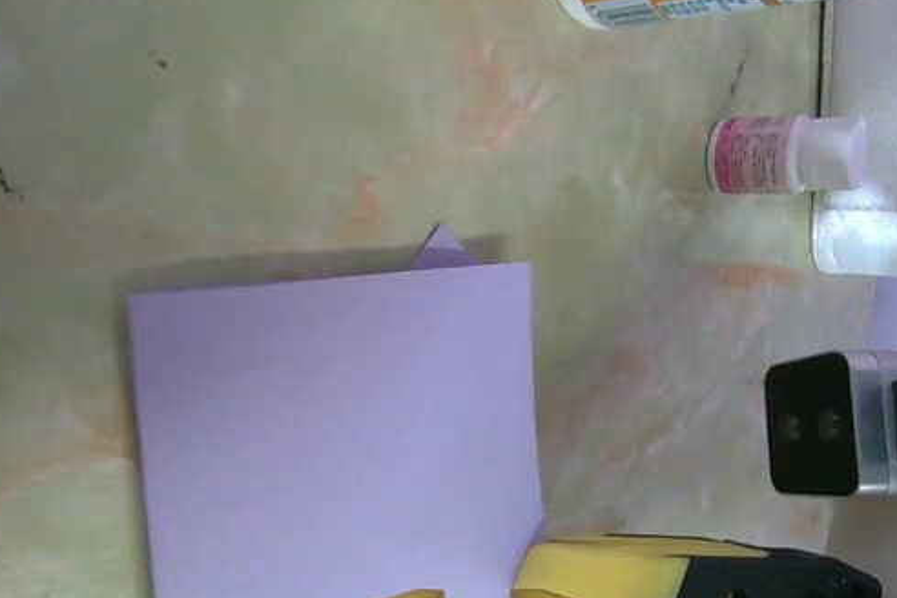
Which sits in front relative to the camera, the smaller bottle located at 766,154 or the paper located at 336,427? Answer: Of the smaller bottle located at 766,154 and the paper located at 336,427, nearest the camera position is the paper.
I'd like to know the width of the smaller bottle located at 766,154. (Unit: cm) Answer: The physical width of the smaller bottle located at 766,154 comes out to 2.8 centimetres.
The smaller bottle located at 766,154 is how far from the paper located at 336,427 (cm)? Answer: Going straight from the paper located at 336,427 to the smaller bottle located at 766,154 covers 19.8 centimetres.
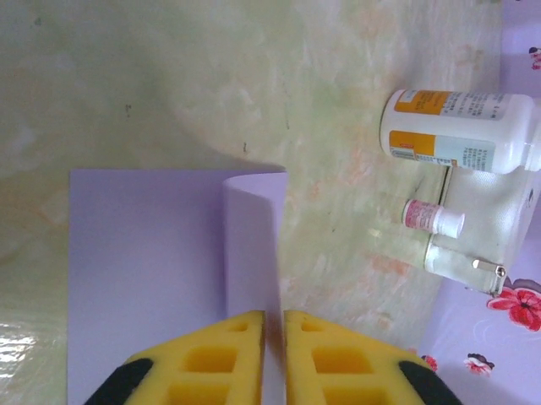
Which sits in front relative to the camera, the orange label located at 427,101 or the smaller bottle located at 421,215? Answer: Of the orange label located at 427,101 and the smaller bottle located at 421,215, nearest the camera position is the orange label.
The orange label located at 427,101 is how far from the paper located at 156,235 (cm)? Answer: Going straight from the paper located at 156,235 to the orange label located at 427,101 covers 19.8 centimetres.
